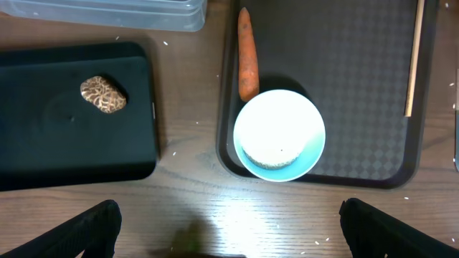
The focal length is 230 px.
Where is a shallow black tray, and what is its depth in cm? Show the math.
Position in the image: (43, 143)
Edge pixels: (70, 47), (80, 183)
Apparent span = √((80 - 70)² + (183 - 47)²) = 136 px
Physical span ≈ 20.5 cm
Distance from the camera = focal length × physical span / apparent span = 230 × 20.5 / 136 = 34.7 cm
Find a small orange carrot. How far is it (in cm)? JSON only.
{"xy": [247, 53], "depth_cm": 32.5}
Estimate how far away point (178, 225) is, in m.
0.356
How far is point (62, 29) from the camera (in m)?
0.345
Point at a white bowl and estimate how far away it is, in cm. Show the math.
Position in the image: (279, 135)
Edge pixels: (233, 135), (325, 135)
Apparent span = 325 - 233 = 92 px
Physical span ≈ 12.1 cm
Distance from the camera = focal length × physical span / apparent span = 230 × 12.1 / 92 = 30.2 cm
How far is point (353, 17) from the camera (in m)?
0.347
